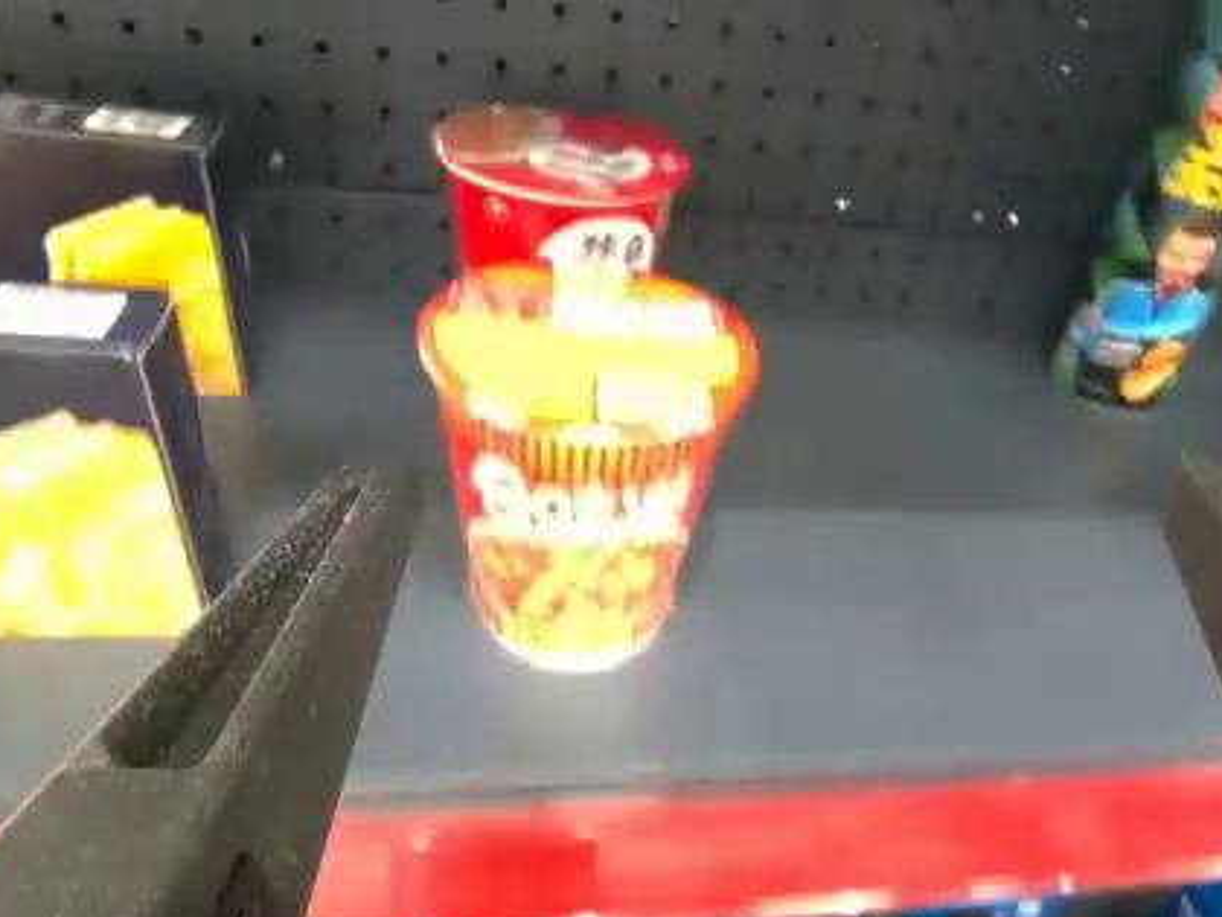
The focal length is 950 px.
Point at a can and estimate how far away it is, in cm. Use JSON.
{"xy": [571, 179], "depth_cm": 34.5}
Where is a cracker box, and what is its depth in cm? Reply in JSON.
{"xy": [1, 507], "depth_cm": 25.1}
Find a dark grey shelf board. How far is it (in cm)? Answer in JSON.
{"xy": [932, 627], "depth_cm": 34.3}
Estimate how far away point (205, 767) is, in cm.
7.7
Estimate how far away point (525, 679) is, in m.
0.299
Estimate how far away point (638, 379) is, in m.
0.254
